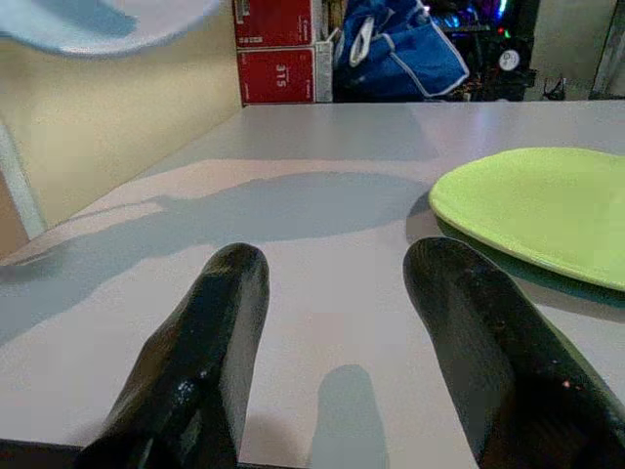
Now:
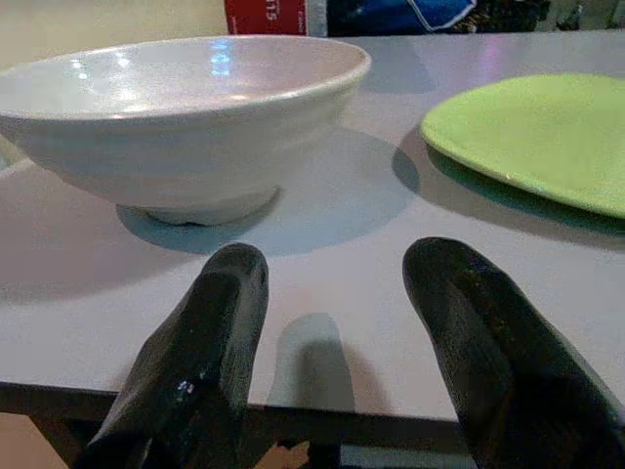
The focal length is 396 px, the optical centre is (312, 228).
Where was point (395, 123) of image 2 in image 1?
[402, 191]
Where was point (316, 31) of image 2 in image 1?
[323, 97]
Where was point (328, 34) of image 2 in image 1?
[333, 100]
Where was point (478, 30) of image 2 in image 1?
[471, 98]
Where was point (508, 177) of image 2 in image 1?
[509, 248]
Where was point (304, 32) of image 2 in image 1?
[311, 98]
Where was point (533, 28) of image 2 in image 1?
[522, 97]
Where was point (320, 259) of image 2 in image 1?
[344, 325]
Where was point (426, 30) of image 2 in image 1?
[424, 97]
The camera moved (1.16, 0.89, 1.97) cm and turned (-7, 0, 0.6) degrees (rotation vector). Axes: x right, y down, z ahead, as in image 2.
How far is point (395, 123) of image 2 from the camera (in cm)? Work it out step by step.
Match in image 1: (402, 191)
Lens distortion: small
Without the rotation = (402, 191) rotated by (7, 0, -0.6) degrees = (403, 140)
Disparity in y = 140 − 123 = 17 px
Pixels from centre = 140 − 228 = -88 px
Depth = (focal length × move down − pixels from centre × move ahead) ÷ disparity = (396 × 0.89 − (-88) × 1.97) ÷ 17 = (352.44 − (-173.36)) ÷ 17 = 525.8 ÷ 17 = 30.9 cm
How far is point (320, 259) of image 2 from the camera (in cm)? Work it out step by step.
Match in image 1: (344, 325)
Lens distortion: small
Without the rotation = (344, 325) rotated by (7, 0, -0.6) degrees = (344, 275)
Disparity in x = 344 − 320 = 24 px
Pixels from centre = 344 − 312 = 32 px
Depth = (focal length × move right − pixels from centre × move ahead) ÷ disparity = (396 × 1.16 − 32 × 1.97) ÷ 24 = (459.36 − 63.04) ÷ 24 = 396.32 ÷ 24 = 16.5 cm
